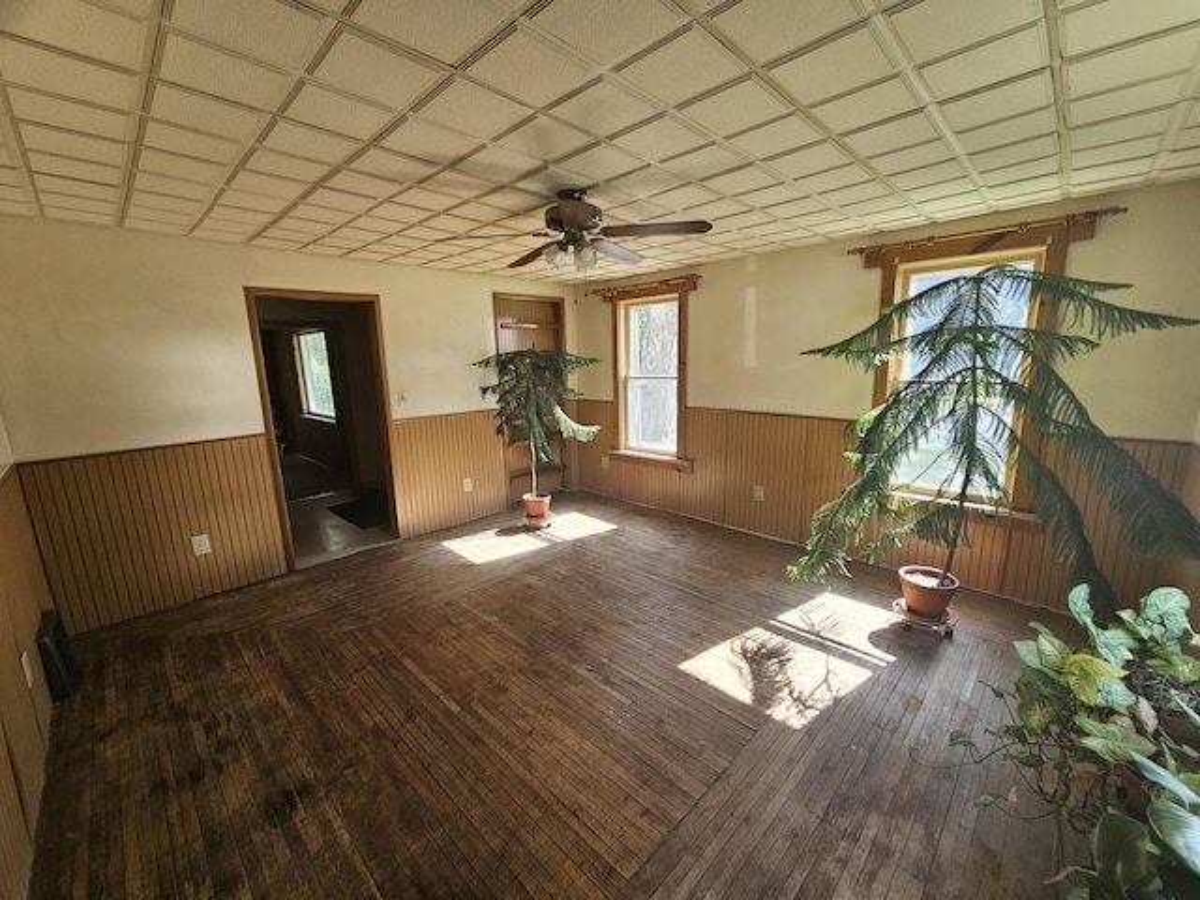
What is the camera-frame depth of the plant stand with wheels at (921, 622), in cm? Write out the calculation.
Edges: (891, 607), (956, 624)
Real size across the line of sight ≈ 40.8 cm
Size in pixels = √((956 - 891)² + (624 - 607)²) = 67 px
Focal length ≈ 480 px
Depth = focal length × real size / size in pixels = 480 × 40.8 / 67 = 292.3 cm
